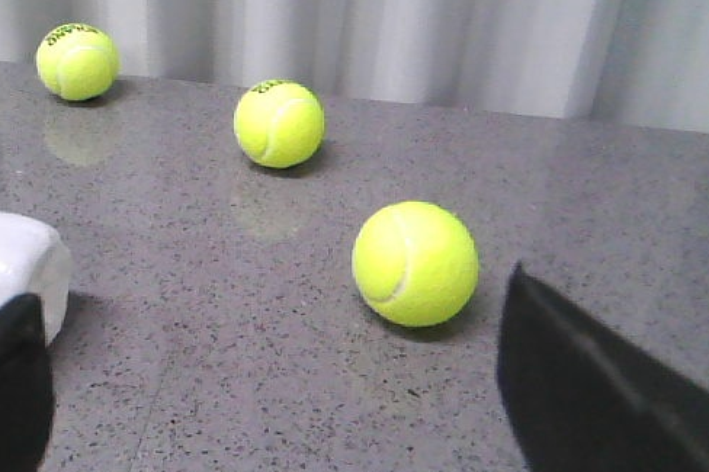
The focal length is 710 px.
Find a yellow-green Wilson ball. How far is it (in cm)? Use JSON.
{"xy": [416, 259], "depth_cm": 36.5}
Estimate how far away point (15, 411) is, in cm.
8.8
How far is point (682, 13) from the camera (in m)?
0.63
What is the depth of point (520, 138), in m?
0.62
